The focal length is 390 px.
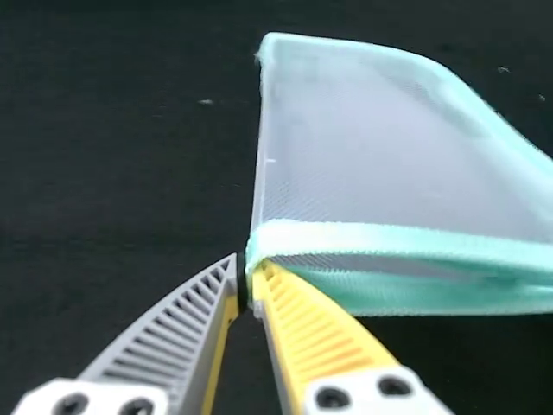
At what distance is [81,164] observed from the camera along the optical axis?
26.2cm

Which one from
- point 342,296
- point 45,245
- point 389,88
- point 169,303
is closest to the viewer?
point 169,303

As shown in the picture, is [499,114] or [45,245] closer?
[45,245]

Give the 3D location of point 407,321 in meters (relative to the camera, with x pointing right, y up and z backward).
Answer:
(0.077, -0.065, -0.217)

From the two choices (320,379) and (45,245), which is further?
(45,245)

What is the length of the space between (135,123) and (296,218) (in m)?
0.148

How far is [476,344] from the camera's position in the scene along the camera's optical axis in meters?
0.213

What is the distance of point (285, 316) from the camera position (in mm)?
98

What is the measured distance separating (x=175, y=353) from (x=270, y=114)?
0.680ft

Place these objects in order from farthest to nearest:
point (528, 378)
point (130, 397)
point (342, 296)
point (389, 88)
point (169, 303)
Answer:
point (389, 88)
point (528, 378)
point (342, 296)
point (169, 303)
point (130, 397)

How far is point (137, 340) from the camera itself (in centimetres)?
8.7

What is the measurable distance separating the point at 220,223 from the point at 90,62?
179 mm

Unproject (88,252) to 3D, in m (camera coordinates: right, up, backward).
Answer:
(-0.105, -0.030, -0.231)

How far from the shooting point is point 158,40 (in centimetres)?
32.7

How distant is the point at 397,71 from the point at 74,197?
239mm

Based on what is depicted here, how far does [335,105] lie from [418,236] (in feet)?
0.516

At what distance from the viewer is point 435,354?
0.210 meters

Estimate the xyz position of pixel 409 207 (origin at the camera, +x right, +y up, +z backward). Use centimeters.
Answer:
(8.0, -0.3, -22.0)

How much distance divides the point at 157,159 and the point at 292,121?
94mm

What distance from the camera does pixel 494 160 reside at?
0.242 metres

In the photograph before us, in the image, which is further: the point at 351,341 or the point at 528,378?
the point at 528,378

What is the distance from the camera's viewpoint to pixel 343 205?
21.4 centimetres

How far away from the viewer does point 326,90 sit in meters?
0.270
